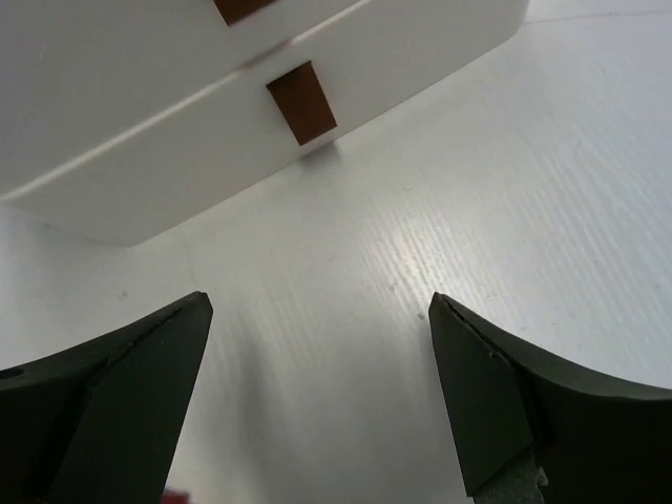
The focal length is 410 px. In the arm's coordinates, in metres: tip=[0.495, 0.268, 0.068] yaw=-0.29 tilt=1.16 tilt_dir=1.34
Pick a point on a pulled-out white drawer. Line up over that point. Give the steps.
Pulled-out white drawer: pixel (223, 139)
Where the gripper would land: (339, 321)
Error right in the picture ≈ -0.044 m
Error up in the picture ≈ 0.074 m
Picture right, in the arm's axes = (cos(yaw), sin(yaw)) = (cos(-0.29), sin(-0.29)) = (0.958, -0.286)
Picture up, in the arm's axes = (-sin(yaw), cos(yaw)) = (0.286, 0.958)
Move = error right * picture right + error up * picture up = -0.044 * (0.958, -0.286) + 0.074 * (0.286, 0.958) = (-0.021, 0.083) m
New position = tip + move = (0.495, 0.268) + (-0.021, 0.083) = (0.474, 0.351) m
Length of the move = sqrt((-0.021)^2 + 0.083^2) = 0.086 m
Already lined up (within 0.02 m)? 0.086 >= 0.02, so no
